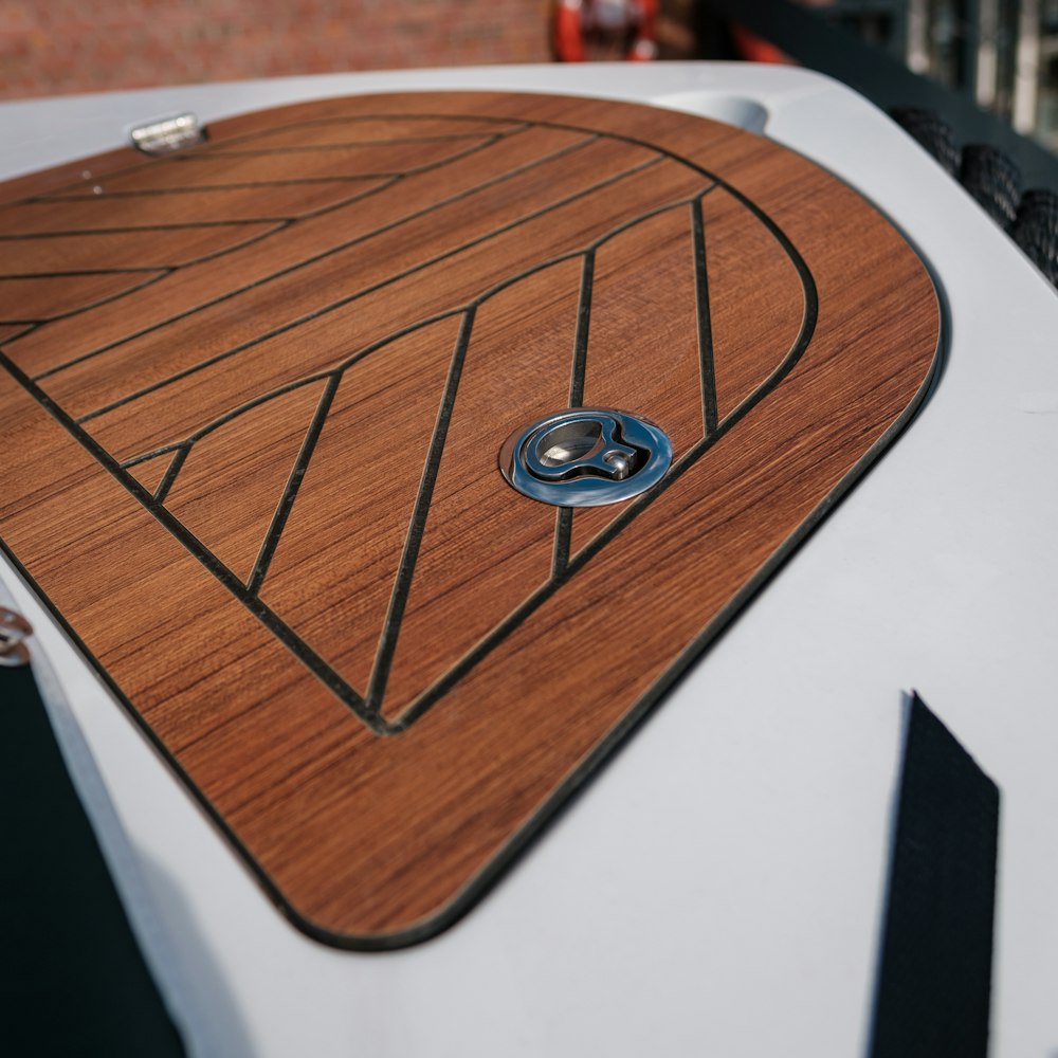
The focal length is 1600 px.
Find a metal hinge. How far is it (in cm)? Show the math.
Pixel: (167, 134)
Endpoints: (132, 141), (204, 127)
Size in pixels = √((204 - 132)² + (141 - 127)²) = 73 px
Real size ≈ 5.2 cm
Depth = focal length × real size / size in pixels = 1600 × 5.2 / 73 = 114.0 cm
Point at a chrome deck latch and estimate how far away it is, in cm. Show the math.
Pixel: (586, 456)
Endpoints: (499, 462), (671, 450)
Size in pixels = √((671 - 499)² + (462 - 450)²) = 172 px
Real size ≈ 7.6 cm
Depth = focal length × real size / size in pixels = 1600 × 7.6 / 172 = 70.7 cm
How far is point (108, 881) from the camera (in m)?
0.57
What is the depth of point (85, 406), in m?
0.80
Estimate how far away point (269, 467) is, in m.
0.74
